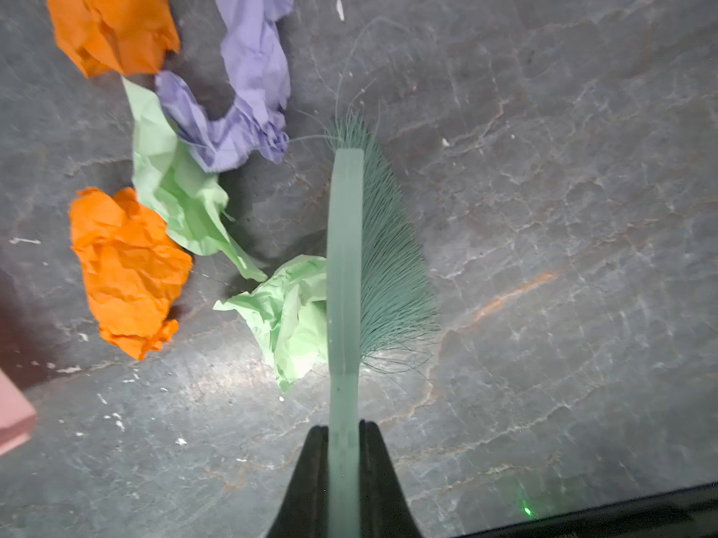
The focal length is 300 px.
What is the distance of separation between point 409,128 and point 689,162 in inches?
6.38

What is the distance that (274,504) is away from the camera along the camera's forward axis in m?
0.202

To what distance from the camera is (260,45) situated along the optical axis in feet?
0.445

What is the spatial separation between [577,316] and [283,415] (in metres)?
0.193

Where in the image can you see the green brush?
(343, 261)

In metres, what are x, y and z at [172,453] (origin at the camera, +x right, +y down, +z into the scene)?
(-0.121, 0.112, 0.188)

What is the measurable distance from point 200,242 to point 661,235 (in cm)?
26.2

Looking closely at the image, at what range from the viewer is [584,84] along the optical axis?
169 millimetres

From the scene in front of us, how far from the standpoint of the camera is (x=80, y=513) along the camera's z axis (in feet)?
0.623

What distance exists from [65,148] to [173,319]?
0.102m

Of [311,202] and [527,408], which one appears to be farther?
[527,408]

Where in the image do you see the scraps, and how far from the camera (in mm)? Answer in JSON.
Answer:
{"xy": [130, 270], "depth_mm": 154}

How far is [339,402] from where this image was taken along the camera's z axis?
8.1 centimetres

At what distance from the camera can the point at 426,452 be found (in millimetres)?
205

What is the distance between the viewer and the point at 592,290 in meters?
0.193

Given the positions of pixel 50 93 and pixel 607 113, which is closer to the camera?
pixel 50 93

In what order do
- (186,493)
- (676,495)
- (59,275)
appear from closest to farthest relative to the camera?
(59,275) < (186,493) < (676,495)

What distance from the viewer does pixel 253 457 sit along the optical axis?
19.3cm

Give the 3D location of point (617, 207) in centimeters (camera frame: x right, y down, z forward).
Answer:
(14.9, -3.3, 18.5)
